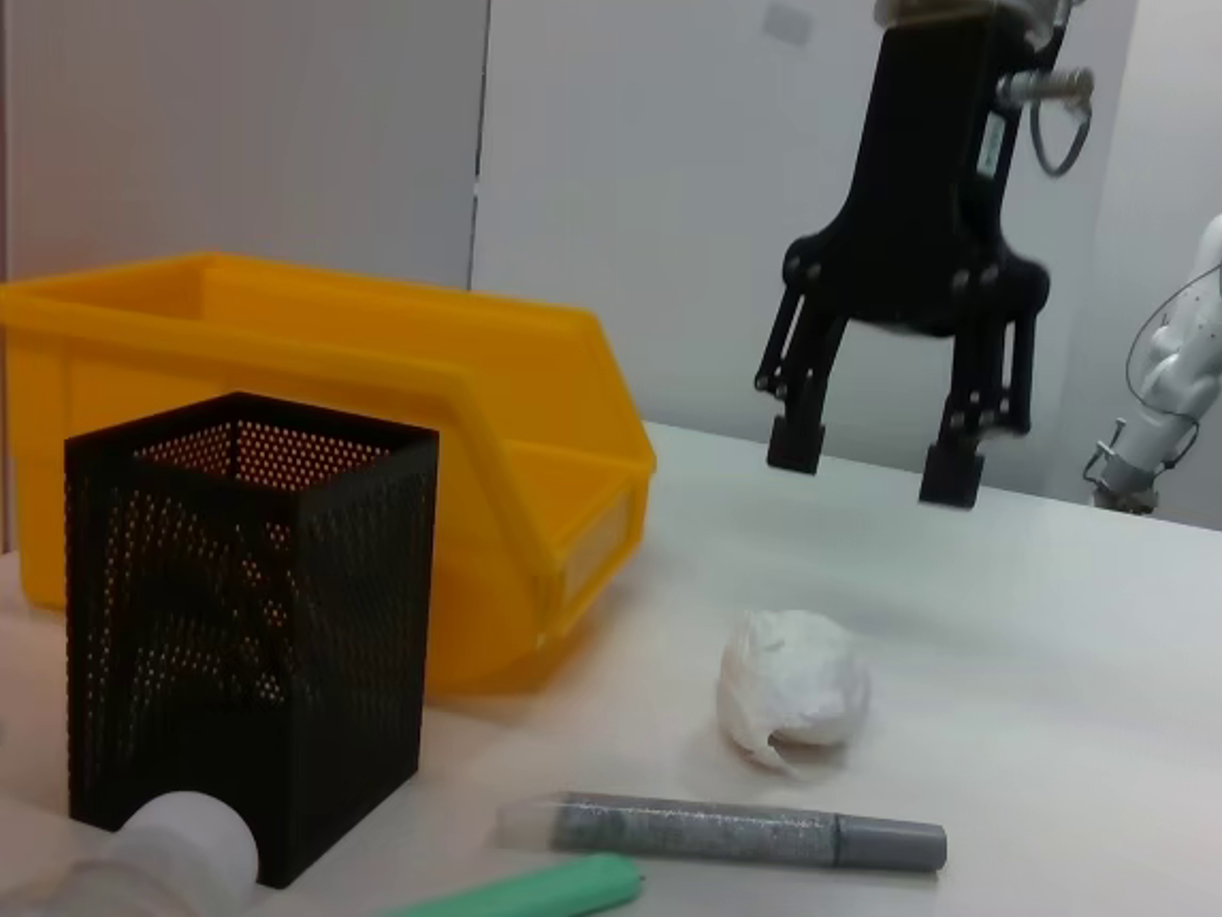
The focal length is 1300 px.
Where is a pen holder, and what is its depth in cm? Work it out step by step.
Location: (248, 534)
Edges: (69, 632), (425, 648)
Size in the image = sqrt((425 - 69)**2 + (648 - 632)**2) = 356 px
True size ~ 9.7 cm
Depth = focal length * true size / size in the image = 1300 * 9.7 / 356 = 35.4 cm
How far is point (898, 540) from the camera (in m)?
0.681
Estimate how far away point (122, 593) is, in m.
0.339
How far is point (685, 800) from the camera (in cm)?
38.3
